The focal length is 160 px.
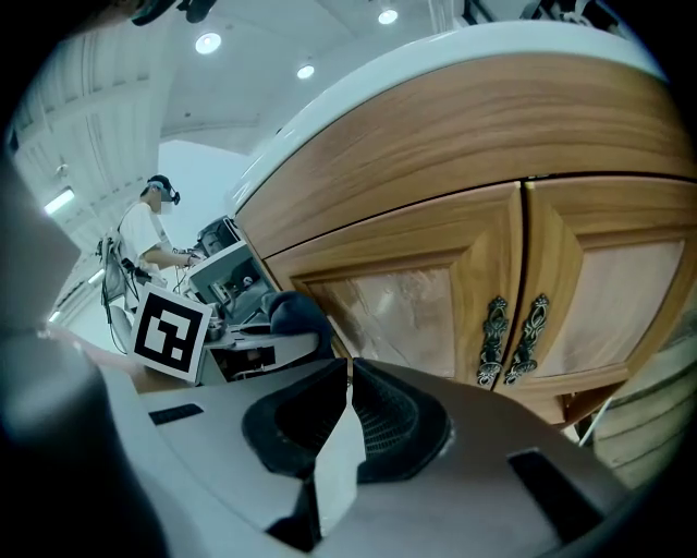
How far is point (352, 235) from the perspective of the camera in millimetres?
131

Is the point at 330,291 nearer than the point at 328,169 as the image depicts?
No

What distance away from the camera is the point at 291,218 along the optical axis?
0.484 feet

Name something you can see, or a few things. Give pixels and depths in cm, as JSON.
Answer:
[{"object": "closed wooden cabinet doors", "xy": [405, 310], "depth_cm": 15.9}]

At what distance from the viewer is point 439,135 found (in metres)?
0.066

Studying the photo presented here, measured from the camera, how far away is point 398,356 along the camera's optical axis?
0.212 meters

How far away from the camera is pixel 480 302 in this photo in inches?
4.28

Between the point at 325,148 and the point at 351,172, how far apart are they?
0.087ft

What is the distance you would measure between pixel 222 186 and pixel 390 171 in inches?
158.82

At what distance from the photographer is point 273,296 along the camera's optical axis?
203 millimetres

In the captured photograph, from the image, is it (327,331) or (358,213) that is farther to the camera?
(327,331)

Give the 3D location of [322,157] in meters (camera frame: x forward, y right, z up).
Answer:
(0.102, -0.019, 0.087)

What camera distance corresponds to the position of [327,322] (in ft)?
0.665

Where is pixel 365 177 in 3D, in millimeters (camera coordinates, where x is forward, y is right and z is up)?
(99, 10, 68)

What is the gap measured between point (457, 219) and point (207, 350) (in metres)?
0.204

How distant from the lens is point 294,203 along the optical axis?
0.136m

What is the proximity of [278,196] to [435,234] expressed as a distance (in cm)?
13.9

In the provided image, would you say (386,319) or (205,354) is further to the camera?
(386,319)
